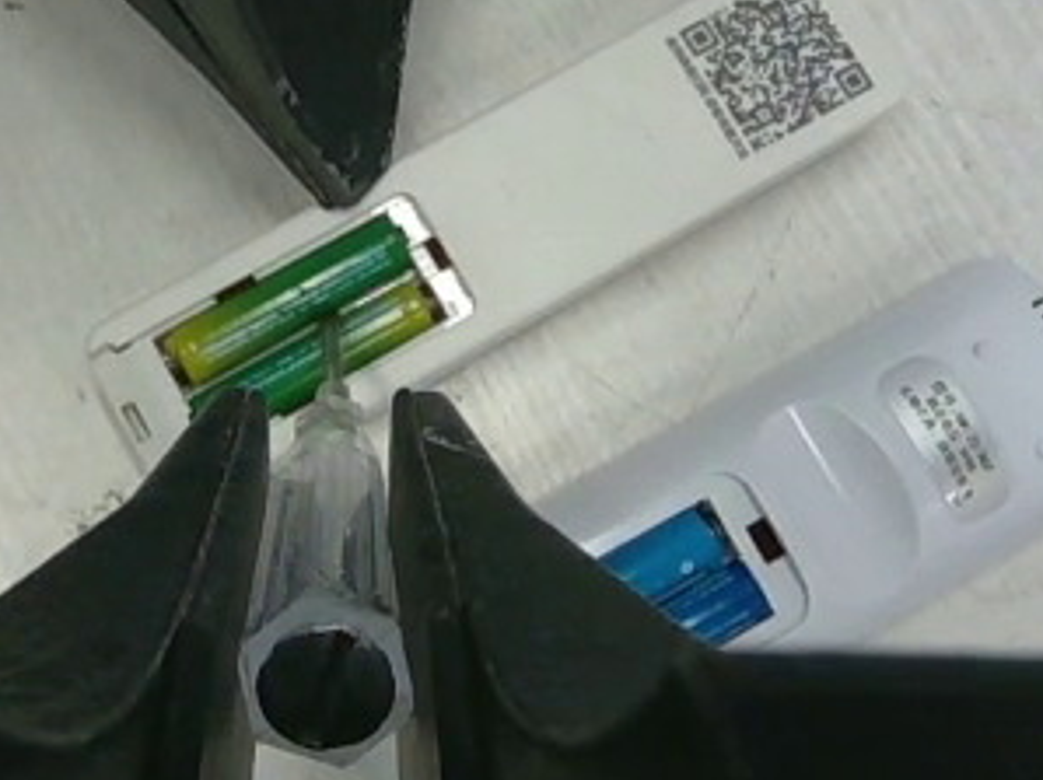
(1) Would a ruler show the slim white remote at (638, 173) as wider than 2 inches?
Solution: no
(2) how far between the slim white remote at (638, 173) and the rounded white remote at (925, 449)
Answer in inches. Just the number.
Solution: 2.6
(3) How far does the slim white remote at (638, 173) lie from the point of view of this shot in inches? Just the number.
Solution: 9.3
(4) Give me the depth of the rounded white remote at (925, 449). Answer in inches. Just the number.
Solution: 8.8
